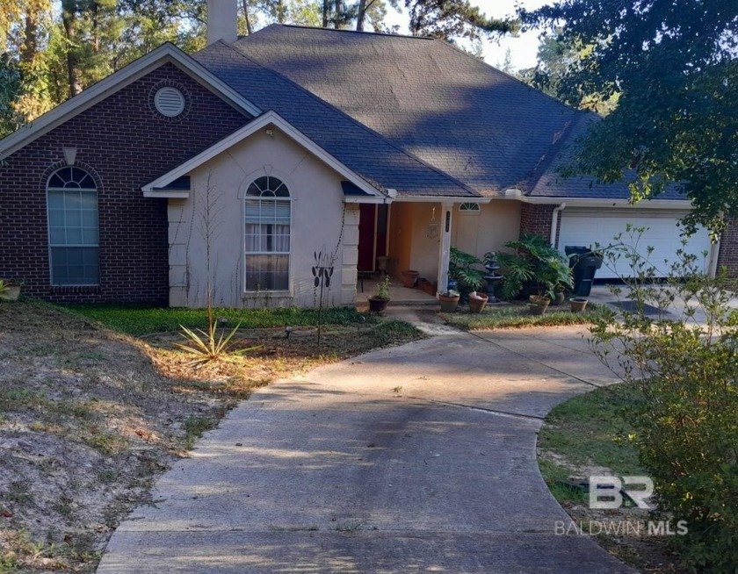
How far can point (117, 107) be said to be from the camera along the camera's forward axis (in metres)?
13.1

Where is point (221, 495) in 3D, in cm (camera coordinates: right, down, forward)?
(-124, 175, 555)

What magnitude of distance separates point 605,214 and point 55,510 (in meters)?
15.6

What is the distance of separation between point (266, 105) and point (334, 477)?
11.7 meters

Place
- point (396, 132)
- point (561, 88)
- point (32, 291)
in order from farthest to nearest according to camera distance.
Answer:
point (396, 132), point (32, 291), point (561, 88)

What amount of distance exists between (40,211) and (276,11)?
2998cm

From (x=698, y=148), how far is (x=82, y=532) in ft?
24.4

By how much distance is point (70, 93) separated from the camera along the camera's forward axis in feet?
103

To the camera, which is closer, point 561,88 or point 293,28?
point 561,88

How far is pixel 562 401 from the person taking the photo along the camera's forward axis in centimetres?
873

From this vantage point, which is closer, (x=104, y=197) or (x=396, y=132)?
(x=104, y=197)

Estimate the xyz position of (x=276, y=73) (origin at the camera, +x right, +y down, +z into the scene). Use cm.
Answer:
(-240, -555, 1714)

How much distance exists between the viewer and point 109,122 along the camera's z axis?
13.0 metres

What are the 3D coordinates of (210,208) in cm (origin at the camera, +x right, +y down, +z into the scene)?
(-307, -152, 1280)

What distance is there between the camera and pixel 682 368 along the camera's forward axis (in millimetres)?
4699

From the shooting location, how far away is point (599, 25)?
8.25m

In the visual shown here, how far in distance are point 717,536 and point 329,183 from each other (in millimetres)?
10414

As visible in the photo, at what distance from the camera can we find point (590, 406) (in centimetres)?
843

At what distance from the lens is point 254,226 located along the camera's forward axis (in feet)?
43.3

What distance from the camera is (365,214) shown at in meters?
17.9

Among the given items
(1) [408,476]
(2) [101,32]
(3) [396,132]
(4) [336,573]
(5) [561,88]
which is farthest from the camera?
(2) [101,32]

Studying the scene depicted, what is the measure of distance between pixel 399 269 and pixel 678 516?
42.9 feet

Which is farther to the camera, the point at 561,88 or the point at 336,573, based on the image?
the point at 561,88
